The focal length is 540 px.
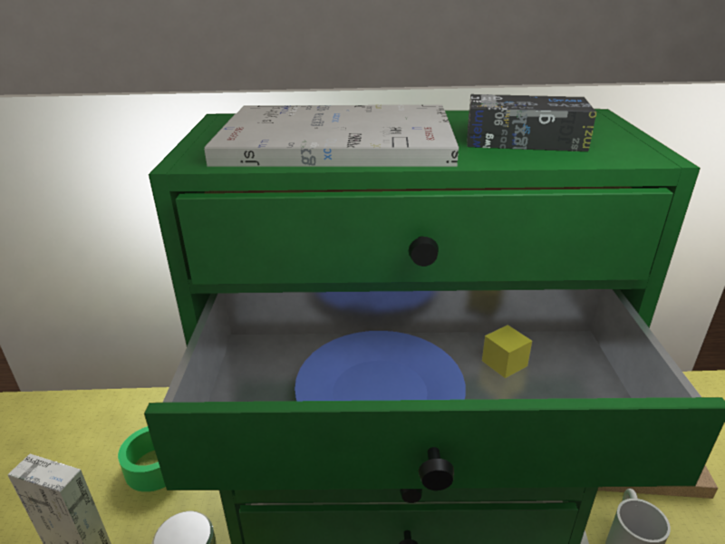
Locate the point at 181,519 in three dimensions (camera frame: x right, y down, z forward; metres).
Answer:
(-0.265, 0.364, 0.792)

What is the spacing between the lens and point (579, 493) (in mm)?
697

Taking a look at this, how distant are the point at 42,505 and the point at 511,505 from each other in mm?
623

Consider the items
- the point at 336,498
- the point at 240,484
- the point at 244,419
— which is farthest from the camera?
the point at 336,498

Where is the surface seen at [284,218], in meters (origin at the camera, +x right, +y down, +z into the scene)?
(-0.072, -0.050, 0.498)

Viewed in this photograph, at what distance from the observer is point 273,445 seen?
432mm

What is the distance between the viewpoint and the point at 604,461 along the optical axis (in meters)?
0.442

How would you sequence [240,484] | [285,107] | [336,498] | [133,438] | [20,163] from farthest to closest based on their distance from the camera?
1. [20,163]
2. [133,438]
3. [336,498]
4. [285,107]
5. [240,484]

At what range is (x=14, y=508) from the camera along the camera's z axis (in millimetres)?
852

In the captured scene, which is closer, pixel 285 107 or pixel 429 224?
pixel 429 224

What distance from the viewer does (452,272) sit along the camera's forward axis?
52.8cm

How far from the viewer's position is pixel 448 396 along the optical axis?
1.752ft

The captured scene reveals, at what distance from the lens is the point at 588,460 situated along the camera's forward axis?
44.1cm

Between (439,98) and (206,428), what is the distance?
0.765m

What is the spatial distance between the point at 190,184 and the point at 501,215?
287 mm

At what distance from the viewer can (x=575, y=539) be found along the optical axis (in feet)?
2.509

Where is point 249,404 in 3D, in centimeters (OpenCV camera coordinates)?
(-8.8, 10.3, 42.0)

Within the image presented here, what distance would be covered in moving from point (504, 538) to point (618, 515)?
0.160m

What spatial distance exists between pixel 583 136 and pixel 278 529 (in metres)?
0.620

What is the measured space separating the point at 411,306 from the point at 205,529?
0.463 meters

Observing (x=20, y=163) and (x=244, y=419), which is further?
(x=20, y=163)

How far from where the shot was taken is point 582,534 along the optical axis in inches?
29.90

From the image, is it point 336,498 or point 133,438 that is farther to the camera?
point 133,438
